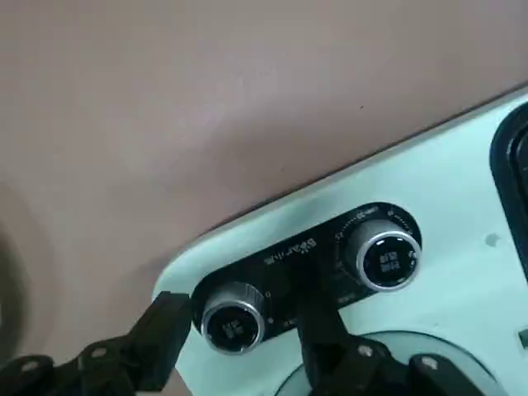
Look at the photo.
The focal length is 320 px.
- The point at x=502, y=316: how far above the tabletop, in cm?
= 5.1
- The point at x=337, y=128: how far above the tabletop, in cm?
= 0.0
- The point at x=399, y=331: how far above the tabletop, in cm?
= 5.0
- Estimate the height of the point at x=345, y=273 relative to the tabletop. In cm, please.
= 5.1
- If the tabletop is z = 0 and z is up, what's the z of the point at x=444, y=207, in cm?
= 5.1
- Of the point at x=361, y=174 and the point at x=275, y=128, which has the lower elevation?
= point at x=275, y=128
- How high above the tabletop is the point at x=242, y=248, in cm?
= 5.0
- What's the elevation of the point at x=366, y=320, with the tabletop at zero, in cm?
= 5.0
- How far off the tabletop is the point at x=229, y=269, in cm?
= 5.1
